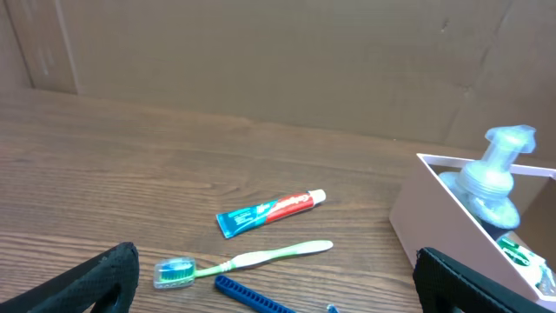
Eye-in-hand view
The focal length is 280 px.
What is the current distance between the fingertips and the soap pump bottle at (481, 185)? -> 25.7 cm
Report the distance the green toothbrush at (176, 273) lies ahead of the fingertips along the gripper's heading. -> 10.9 cm
Tell me the gap between the fingertips and the toothpaste tube at (238, 221). -> 24.2 cm
Tell me whether the green toothbrush at (176, 273) is above or below the gripper axis in the wrist view, and how far. -> down by 13.2 cm
